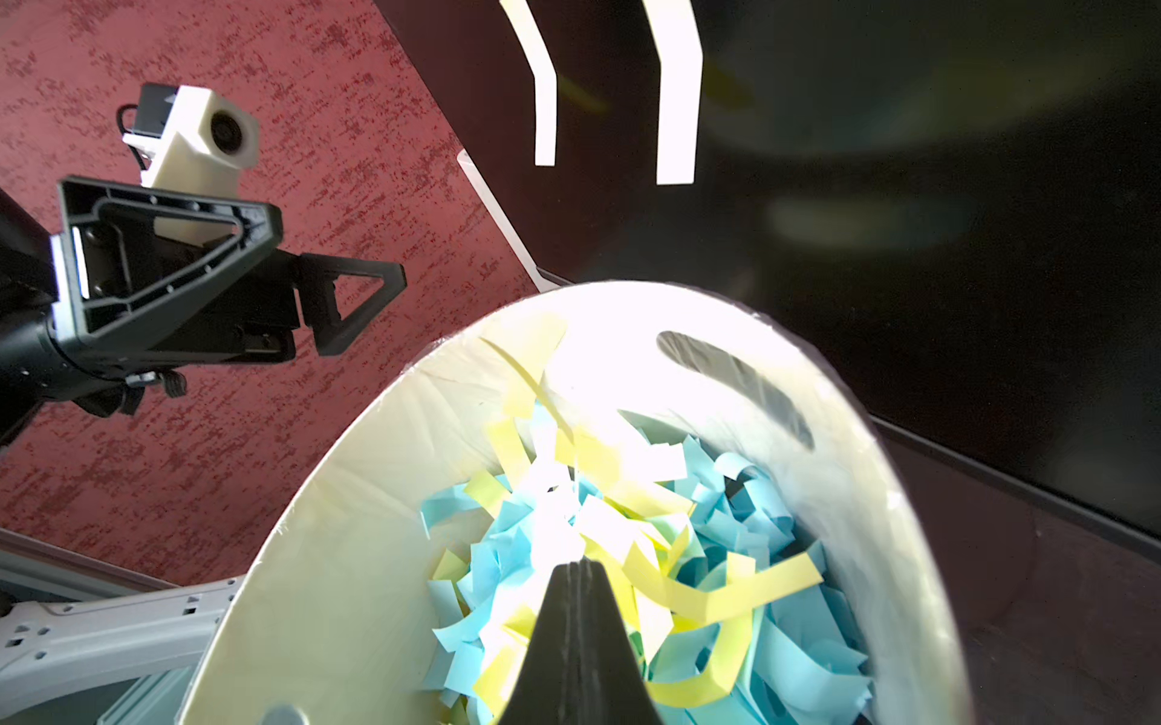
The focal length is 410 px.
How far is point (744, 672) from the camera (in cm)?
14.8
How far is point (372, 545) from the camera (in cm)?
24.4
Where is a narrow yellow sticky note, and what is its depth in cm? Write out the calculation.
Position in the image: (505, 441)
Edge pixels: (497, 421), (523, 476)
Apparent span = sqrt((523 - 497)^2 + (476 - 421)^2) = 61 px
Physical span ≈ 4.2 cm
Distance from the camera = focal length * physical span / apparent span = 410 * 4.2 / 61 = 28.2 cm
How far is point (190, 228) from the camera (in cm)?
20.1
